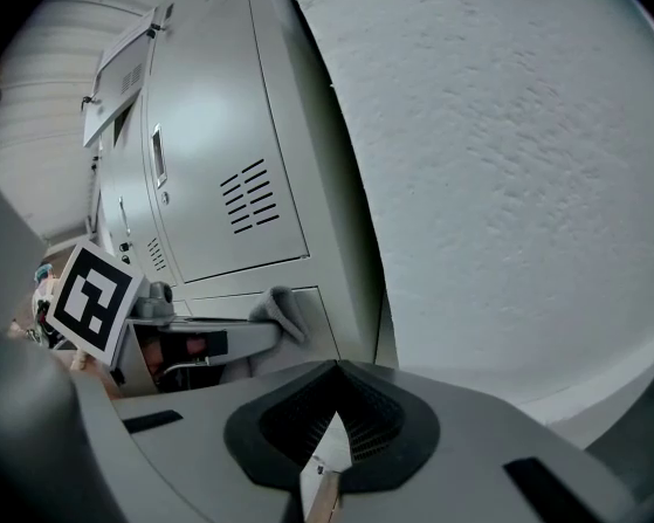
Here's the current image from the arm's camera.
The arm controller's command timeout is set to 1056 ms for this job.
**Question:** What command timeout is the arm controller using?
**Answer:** 1056 ms

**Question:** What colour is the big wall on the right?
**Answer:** The wall is white.

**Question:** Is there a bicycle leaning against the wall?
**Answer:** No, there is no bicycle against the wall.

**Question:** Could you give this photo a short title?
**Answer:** Gripper near grey metal lockers

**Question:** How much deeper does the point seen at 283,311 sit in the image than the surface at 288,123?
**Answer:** 0.041 m

